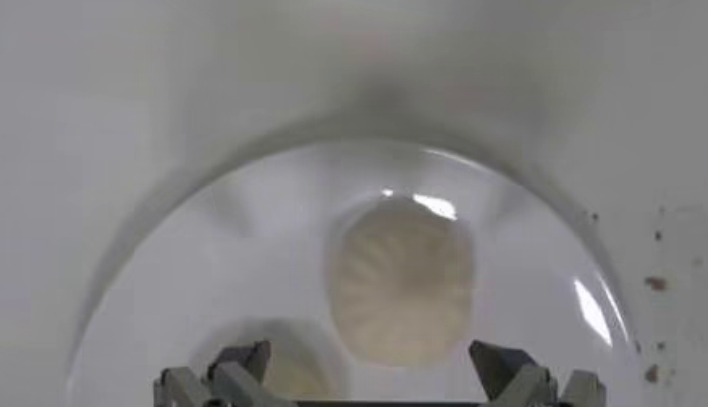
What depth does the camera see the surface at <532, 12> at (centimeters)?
Somewhere near 32.8 cm.
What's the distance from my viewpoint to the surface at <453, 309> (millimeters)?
It's 305 mm away.
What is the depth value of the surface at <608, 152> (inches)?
It's 13.0 in away.
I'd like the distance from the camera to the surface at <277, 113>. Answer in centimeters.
The depth is 30.5 cm.
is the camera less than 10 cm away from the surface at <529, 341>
no
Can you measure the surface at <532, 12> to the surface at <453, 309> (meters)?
0.186 m
